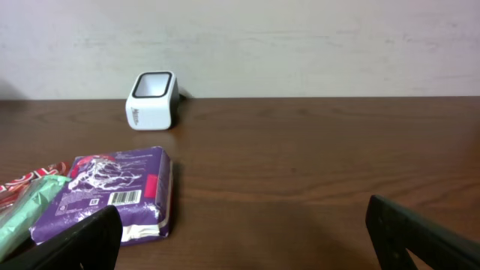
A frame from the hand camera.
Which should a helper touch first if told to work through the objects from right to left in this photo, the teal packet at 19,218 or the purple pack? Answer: the purple pack
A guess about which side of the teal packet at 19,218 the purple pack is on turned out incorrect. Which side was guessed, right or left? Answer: left
